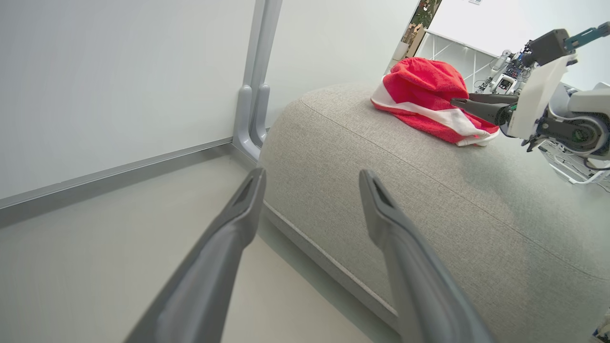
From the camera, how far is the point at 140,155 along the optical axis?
0.502 metres

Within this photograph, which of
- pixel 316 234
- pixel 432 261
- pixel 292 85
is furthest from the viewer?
pixel 292 85

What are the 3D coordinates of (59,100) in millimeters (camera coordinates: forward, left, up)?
(342, 386, 96)

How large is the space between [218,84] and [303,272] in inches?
18.95

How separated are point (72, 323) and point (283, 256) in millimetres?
363

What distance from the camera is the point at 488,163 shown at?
0.344 m

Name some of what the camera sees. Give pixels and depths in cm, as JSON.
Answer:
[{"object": "grey post", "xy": [252, 115], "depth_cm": 71.0}, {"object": "seat", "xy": [428, 190], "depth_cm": 31.0}]

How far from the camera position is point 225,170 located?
0.686 meters

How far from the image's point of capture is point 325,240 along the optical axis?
0.409 meters

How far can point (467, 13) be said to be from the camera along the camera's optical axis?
3173mm

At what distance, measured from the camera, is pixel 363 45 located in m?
1.002

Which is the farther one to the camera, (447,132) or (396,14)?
(396,14)

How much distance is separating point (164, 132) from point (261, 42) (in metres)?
0.328

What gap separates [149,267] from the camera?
414mm

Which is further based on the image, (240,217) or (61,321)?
(61,321)

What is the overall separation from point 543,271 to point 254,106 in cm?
68.8

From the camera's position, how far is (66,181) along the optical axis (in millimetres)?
409

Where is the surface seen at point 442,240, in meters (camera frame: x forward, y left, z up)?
(0.301, -0.177, -0.102)
